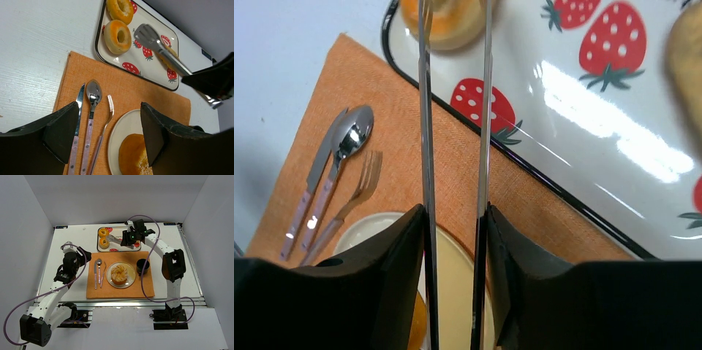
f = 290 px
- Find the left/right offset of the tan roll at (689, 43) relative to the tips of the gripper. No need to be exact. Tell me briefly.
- Close to 140 mm to the right.
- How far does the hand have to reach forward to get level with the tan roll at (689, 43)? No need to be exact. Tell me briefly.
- Around 93 mm forward.
